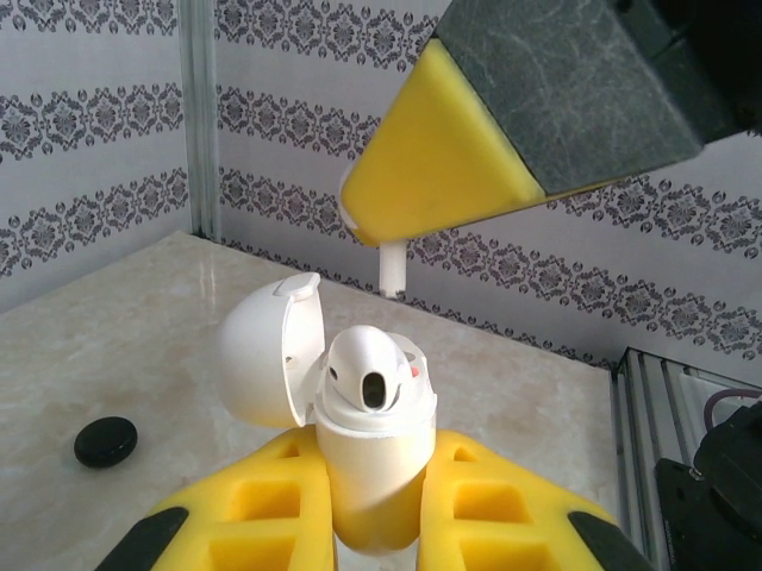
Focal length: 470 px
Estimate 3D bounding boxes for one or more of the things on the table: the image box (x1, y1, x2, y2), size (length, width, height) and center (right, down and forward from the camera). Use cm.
1. black round cap: [74, 416, 138, 469], [4.4, 4.3, 1.8], [-24.1, 14.1, 40.4] cm

